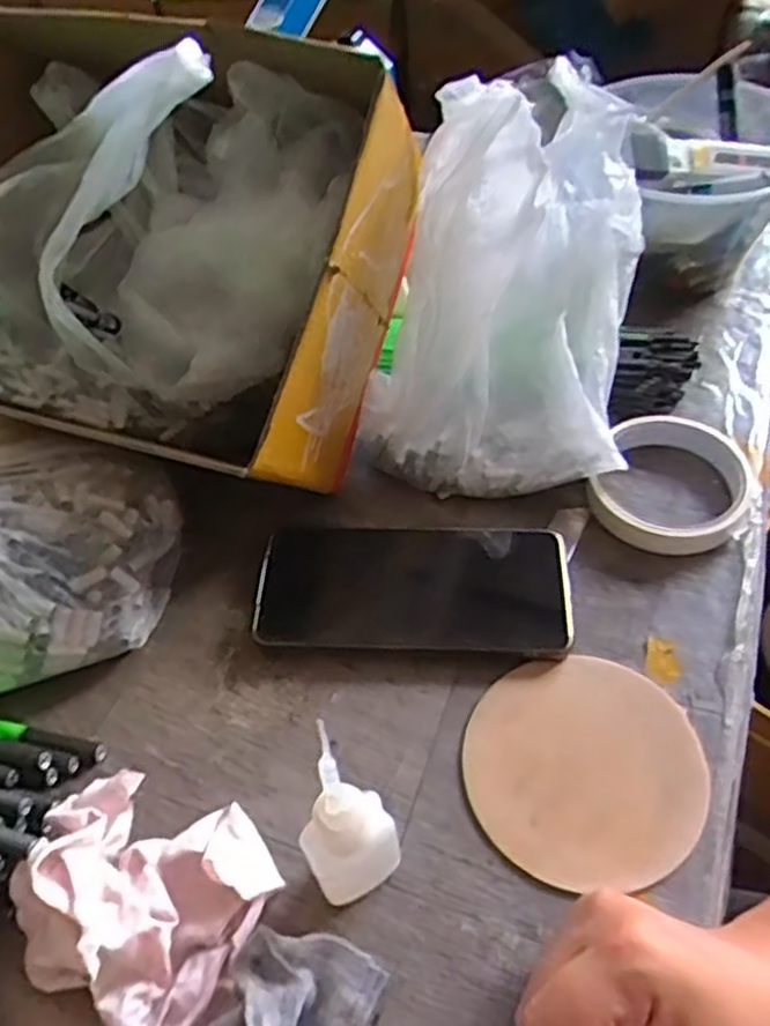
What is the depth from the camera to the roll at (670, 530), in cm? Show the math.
Edges: (587, 485), (755, 485)
Physical size parallel to the image plane ≈ 9.3 cm
Size in the image = 755 − 587 = 168 px
Focal length ≈ 770 px
Depth = focal length × physical size / size in the image = 770 × 9.3 / 168 = 42.6 cm
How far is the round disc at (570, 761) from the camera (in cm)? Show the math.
Edges: (461, 775), (710, 775)
Physical size parallel to the image plane ≈ 11.3 cm
Size in the image = 710 − 461 = 249 px
Depth = focal length × physical size / size in the image = 770 × 11.3 / 249 = 34.9 cm
